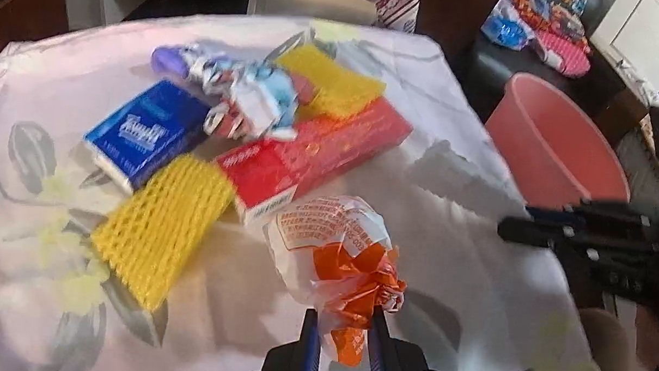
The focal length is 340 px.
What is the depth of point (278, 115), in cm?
17.3
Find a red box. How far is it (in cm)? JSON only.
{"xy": [270, 173], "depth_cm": 19.0}
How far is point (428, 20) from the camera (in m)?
0.72
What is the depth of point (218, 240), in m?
0.18
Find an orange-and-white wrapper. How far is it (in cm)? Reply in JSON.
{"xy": [334, 256], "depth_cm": 11.6}
